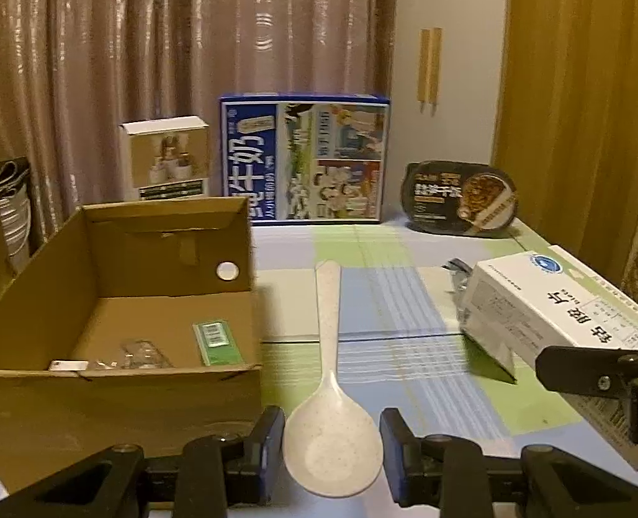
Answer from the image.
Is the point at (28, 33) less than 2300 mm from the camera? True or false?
true

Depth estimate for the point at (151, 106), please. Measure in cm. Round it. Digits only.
151

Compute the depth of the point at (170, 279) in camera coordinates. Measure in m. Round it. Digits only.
0.57

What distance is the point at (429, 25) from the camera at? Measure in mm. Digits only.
1203

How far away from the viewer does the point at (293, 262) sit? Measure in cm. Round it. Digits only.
69

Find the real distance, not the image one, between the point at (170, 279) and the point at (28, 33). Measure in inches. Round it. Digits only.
58

